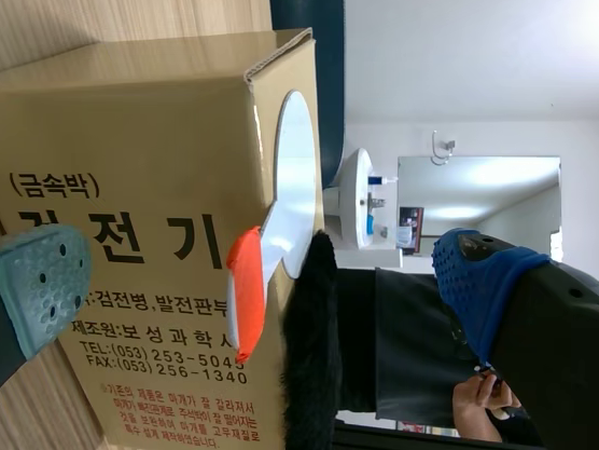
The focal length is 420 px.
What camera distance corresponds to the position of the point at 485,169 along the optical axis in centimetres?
262.8

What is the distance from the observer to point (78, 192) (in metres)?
0.14

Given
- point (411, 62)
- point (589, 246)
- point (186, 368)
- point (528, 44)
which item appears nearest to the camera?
point (186, 368)

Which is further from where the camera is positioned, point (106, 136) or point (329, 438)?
point (329, 438)

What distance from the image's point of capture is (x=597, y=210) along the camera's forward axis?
2376 millimetres

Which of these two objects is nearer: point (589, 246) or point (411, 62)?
point (411, 62)

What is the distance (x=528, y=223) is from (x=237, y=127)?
2.93m

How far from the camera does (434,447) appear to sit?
73.2cm

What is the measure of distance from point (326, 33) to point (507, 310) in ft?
1.77

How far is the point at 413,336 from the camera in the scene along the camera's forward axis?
92.0 cm

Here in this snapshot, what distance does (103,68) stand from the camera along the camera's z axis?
0.453ft

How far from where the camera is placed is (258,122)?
0.12 metres

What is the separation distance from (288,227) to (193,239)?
0.104ft

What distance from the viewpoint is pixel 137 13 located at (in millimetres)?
233

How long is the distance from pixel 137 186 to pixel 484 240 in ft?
0.33

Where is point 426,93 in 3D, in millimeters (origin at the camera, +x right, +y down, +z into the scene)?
(690, -717, 2299)

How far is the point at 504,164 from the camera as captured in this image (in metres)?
2.56

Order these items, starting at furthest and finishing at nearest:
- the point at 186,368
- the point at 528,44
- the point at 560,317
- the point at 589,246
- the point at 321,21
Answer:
the point at 589,246 → the point at 528,44 → the point at 321,21 → the point at 186,368 → the point at 560,317

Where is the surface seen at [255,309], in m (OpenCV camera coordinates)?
(-0.012, 0.022, 0.111)

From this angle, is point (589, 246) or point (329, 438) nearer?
point (329, 438)

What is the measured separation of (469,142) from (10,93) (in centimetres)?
274.9

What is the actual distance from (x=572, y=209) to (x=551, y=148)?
15.03 inches

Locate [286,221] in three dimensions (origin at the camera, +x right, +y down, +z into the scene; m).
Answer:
(-0.004, -0.001, 0.141)
